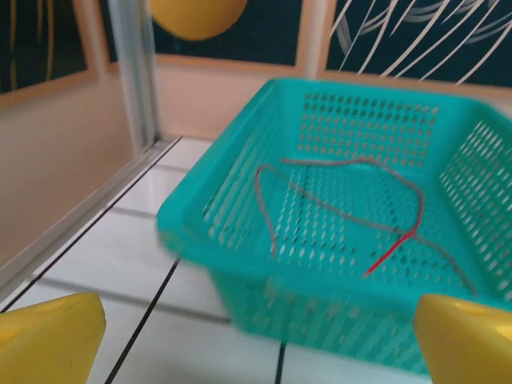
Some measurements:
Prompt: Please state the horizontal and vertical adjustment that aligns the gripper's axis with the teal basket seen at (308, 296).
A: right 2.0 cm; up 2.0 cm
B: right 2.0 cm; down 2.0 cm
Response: B

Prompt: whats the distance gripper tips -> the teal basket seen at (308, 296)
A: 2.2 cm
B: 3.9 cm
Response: B

